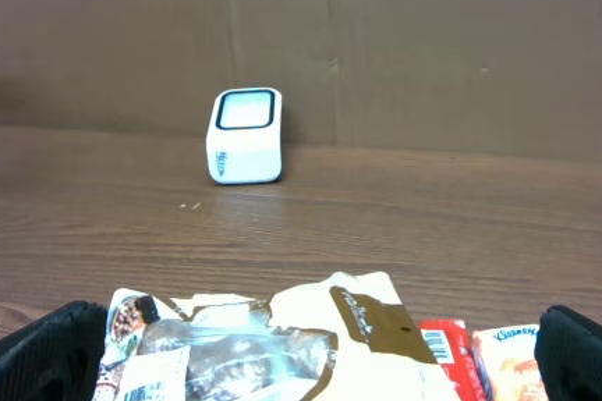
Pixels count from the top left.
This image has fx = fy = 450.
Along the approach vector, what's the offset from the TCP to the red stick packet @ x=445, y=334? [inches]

Approx. 6.6 in

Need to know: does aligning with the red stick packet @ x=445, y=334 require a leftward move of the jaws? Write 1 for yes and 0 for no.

0

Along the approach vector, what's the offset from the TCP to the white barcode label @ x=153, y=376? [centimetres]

Approx. 11.2 cm

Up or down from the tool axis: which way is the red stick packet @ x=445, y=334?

Down

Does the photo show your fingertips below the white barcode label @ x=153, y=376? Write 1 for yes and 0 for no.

0

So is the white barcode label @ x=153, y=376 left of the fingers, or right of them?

Left

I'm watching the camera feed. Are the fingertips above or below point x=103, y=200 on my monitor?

Below

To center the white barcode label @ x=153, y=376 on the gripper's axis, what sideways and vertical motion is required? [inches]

Left 3.9 in, then down 5.9 in

